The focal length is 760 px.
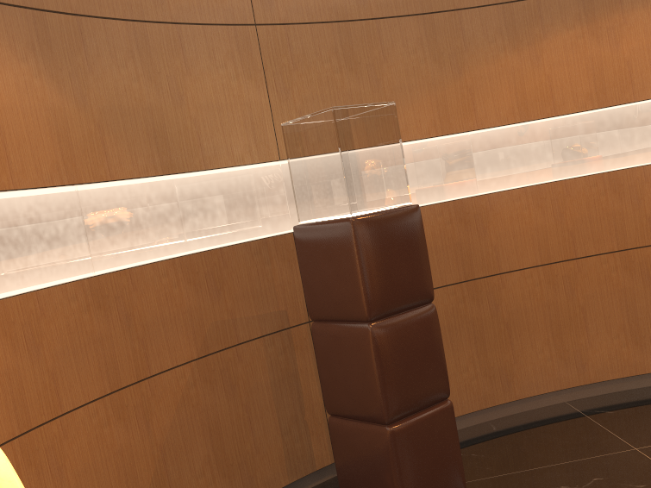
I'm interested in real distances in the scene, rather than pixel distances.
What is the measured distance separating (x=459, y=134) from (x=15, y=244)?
9.29 ft

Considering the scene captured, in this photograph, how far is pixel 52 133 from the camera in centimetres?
321

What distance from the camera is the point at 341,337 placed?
11.9 ft

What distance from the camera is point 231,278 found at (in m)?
3.98

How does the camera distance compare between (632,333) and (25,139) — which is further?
(632,333)

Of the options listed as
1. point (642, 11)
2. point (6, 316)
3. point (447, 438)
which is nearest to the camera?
point (6, 316)

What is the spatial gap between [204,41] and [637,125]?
2782 millimetres

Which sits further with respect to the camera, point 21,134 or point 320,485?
point 320,485

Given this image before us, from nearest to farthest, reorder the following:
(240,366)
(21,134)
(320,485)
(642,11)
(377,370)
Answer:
(21,134), (377,370), (240,366), (320,485), (642,11)

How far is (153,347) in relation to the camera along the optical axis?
3556mm

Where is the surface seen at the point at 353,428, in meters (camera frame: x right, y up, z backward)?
(0.13, -0.90, -3.68)

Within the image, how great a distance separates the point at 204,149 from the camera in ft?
12.9

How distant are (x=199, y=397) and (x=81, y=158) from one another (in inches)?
50.6

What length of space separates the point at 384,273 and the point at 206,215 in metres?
1.00

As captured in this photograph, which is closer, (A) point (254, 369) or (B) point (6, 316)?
(B) point (6, 316)

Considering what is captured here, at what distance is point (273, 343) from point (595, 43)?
109 inches

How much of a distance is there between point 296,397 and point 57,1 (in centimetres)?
232

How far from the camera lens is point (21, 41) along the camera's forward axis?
3.14 m

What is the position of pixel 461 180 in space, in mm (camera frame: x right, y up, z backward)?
(851, 395, -4811)

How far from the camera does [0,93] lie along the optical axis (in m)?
3.00

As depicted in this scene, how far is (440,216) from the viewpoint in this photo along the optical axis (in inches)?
187

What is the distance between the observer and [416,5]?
470cm

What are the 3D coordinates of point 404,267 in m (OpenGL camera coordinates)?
(0.37, -0.11, -3.60)
